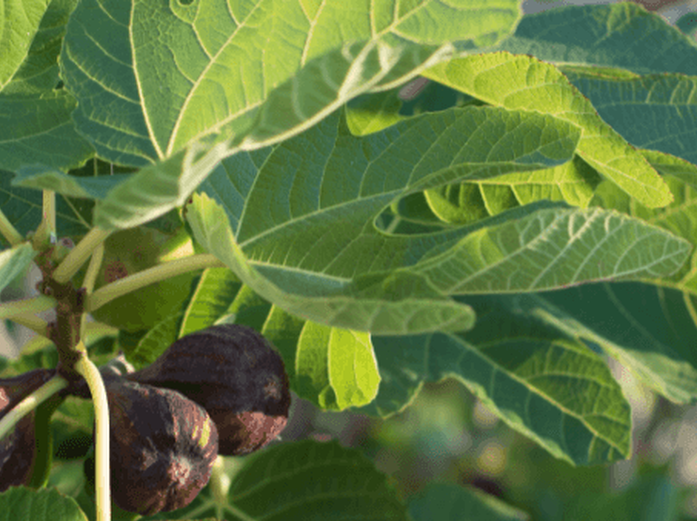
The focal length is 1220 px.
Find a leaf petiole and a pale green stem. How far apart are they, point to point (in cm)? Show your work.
Leaf petiole: at (80, 254), depth ≈ 38.0 cm
Pale green stem: at (99, 440), depth ≈ 37.7 cm
Gap across the image ≈ 5.8 cm
Depth gap = 38.0 − 37.7 = 0.3 cm
Total distance = √(gap across the image² + depth gap²) = √(5.8² + 0.3²) = 5.8 cm
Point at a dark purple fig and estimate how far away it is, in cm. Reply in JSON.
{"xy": [228, 383], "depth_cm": 39.5}
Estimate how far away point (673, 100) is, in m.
0.43
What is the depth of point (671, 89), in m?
0.43
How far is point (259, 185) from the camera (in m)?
0.40
